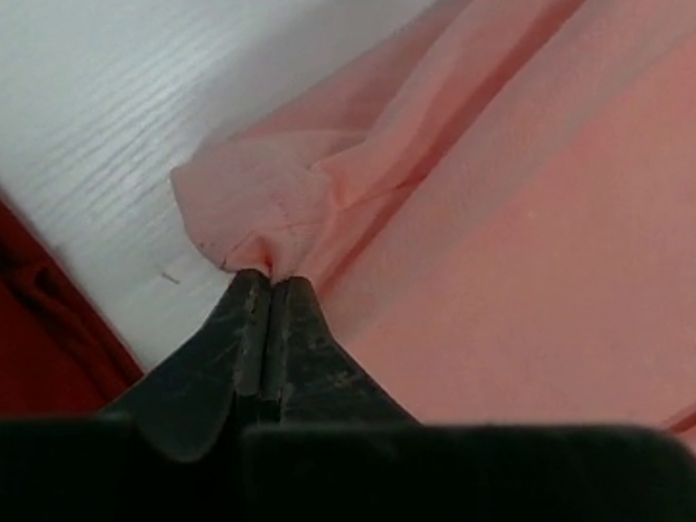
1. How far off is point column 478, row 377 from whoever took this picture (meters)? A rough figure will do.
Close to 0.25 m.
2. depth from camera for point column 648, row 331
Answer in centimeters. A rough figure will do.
25 cm, roughly.
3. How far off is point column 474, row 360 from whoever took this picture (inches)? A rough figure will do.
The depth is 10 in.
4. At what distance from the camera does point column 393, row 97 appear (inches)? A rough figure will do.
It's 8 in away.
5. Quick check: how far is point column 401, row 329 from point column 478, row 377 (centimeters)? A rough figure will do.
approx 3 cm
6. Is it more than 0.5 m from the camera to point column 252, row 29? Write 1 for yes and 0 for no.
0
